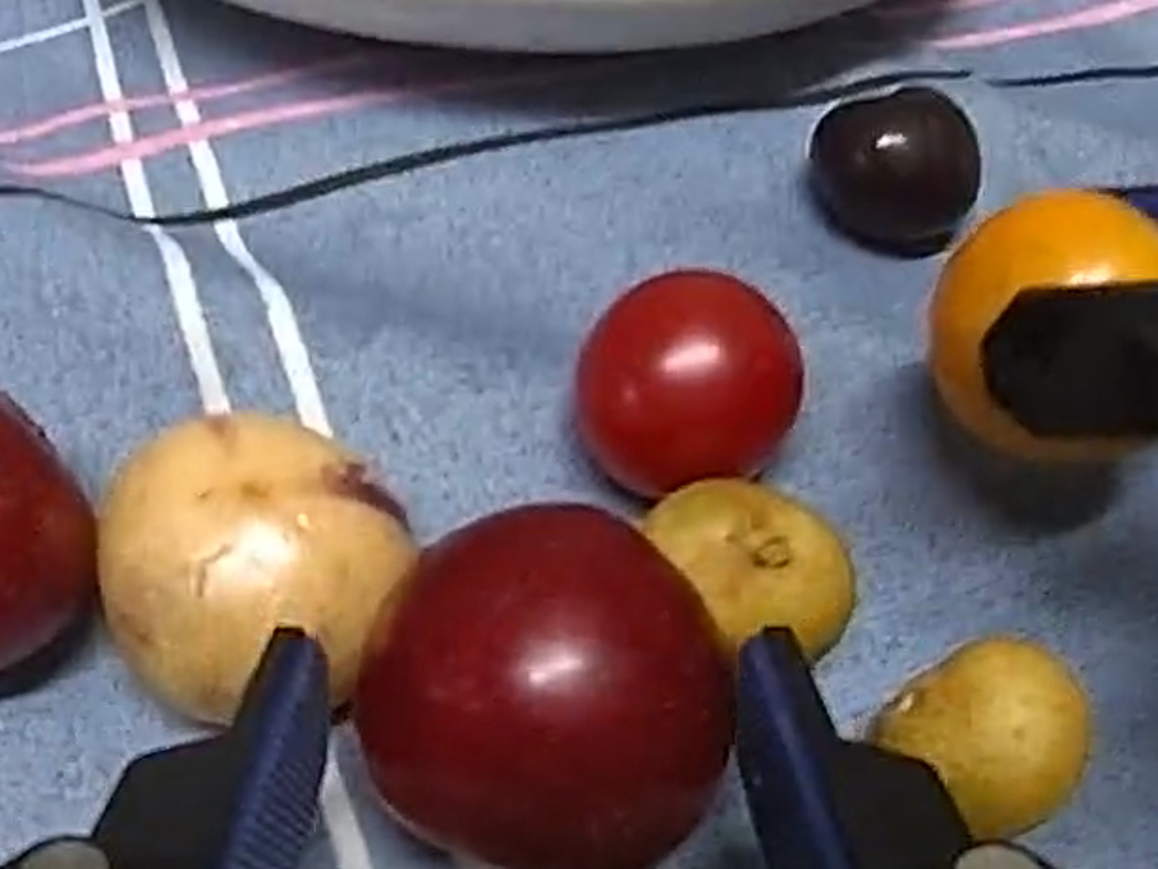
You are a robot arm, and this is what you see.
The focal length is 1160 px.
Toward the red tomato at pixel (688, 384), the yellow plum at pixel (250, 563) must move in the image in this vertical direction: up.
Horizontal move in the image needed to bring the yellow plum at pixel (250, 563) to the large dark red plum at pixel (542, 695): right.
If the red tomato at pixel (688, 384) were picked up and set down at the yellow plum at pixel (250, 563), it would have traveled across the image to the left.
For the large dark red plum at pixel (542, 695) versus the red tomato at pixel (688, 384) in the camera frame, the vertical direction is down.
